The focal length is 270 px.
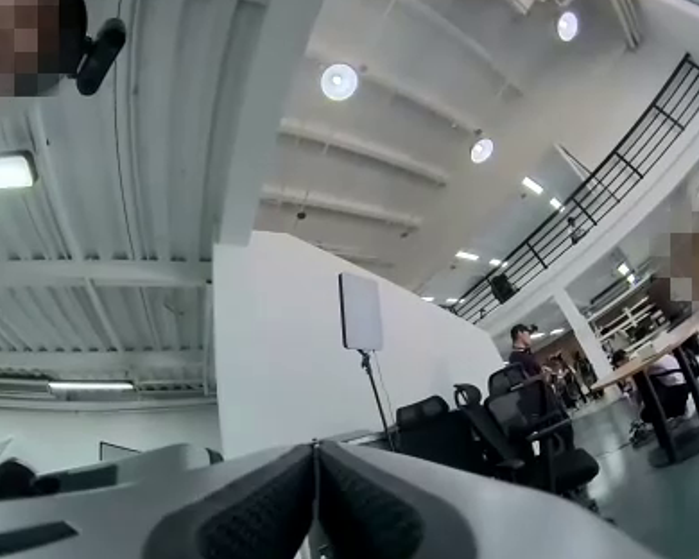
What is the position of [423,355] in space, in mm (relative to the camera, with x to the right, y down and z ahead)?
(848, 839, 2939)

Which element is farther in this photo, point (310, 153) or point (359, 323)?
point (310, 153)

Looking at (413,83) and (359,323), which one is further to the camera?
(413,83)

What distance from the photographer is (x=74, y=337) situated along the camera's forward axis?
7.316 feet

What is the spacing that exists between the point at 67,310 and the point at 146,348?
1.196 metres

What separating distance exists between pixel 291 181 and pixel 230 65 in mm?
4729

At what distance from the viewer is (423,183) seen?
680.4cm

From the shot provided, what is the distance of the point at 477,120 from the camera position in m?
5.420

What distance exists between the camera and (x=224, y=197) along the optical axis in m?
1.529

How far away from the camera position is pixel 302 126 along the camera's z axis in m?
4.869

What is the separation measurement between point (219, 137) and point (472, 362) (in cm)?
375.2

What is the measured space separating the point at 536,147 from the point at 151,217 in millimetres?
6828

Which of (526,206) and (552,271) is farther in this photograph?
(526,206)

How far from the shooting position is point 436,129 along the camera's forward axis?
5591mm

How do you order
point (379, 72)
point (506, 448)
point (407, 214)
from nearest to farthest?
point (506, 448)
point (379, 72)
point (407, 214)

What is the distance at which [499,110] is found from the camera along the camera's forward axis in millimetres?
5215

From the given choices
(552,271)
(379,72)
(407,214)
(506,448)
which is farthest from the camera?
(407,214)

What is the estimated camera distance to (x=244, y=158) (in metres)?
1.361

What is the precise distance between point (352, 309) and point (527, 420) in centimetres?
150.8

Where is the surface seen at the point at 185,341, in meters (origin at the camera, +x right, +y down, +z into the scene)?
(-2.138, 0.783, 3.073)

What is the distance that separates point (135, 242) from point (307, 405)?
5.978 ft

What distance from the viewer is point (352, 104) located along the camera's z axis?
473.8 cm

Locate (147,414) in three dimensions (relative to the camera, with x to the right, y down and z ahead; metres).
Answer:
(-3.281, 2.183, 3.351)
